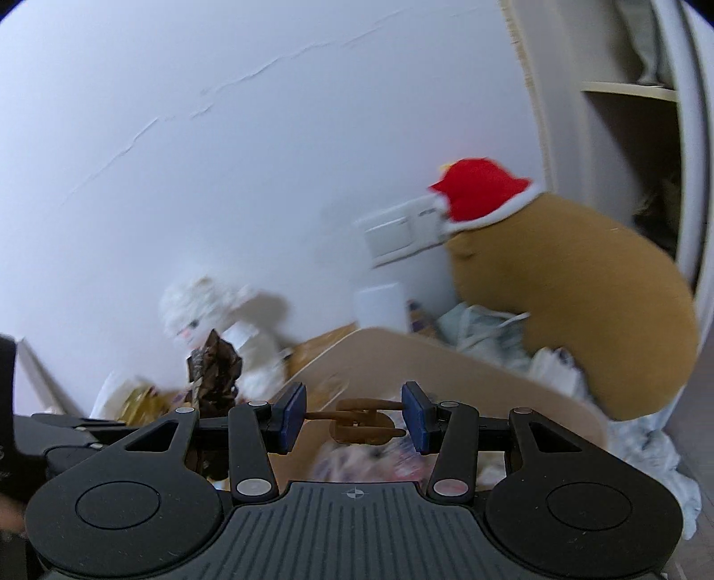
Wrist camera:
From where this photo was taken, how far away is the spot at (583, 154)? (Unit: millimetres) 495
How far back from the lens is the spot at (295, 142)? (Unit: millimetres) 443
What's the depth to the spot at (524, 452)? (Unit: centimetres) 6.6
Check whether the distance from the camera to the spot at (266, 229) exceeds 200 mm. Yes
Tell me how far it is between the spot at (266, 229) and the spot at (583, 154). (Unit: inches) 24.5
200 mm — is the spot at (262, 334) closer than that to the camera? No
